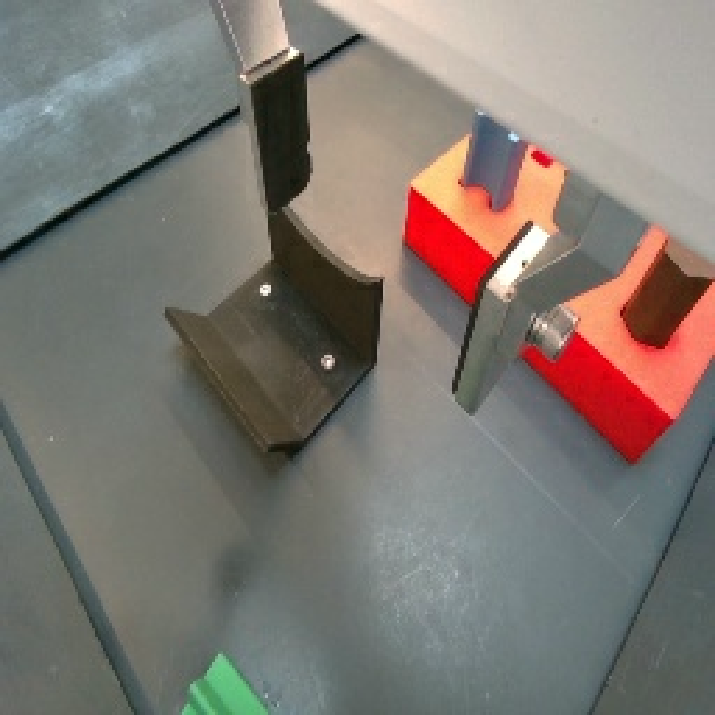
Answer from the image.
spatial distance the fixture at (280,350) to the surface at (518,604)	21.0 cm.
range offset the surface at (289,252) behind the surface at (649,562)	7.3 cm.
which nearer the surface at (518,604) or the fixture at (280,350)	The surface at (518,604).
